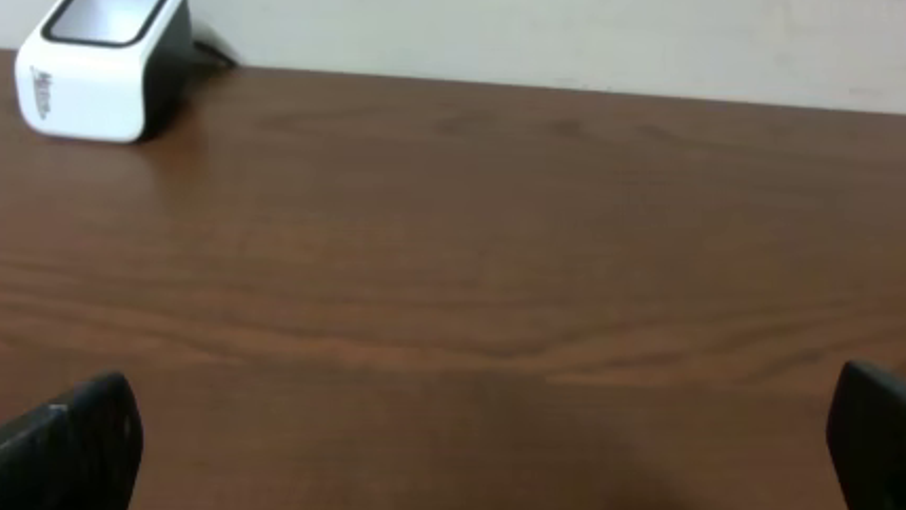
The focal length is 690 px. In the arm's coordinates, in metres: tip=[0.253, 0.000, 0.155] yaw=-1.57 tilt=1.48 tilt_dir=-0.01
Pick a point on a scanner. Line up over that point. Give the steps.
Scanner: pixel (104, 57)
Going straight down, the gripper lands: below the image
Offset right in the image: about -0.236 m
Offset up in the image: about 0.357 m
Image right, in the arm's axes = (cos(yaw), sin(yaw)) = (cos(-1.57), sin(-1.57)) = (0.001, -1.000)
Image up, in the arm's axes = (-sin(yaw), cos(yaw)) = (1.000, 0.001)
Move = offset right * image right + offset up * image up = -0.236 * (0.001, -1.000) + 0.357 * (1.000, 0.001) = (0.357, 0.236) m
New position = tip + move = (0.253, 0.000) + (0.357, 0.236) = (0.610, 0.236) m
Distance to move = sqrt(0.357^2 + 0.236^2) = 0.428 m
Already lined up (within 0.02 m)? 0.428 >= 0.02, so no
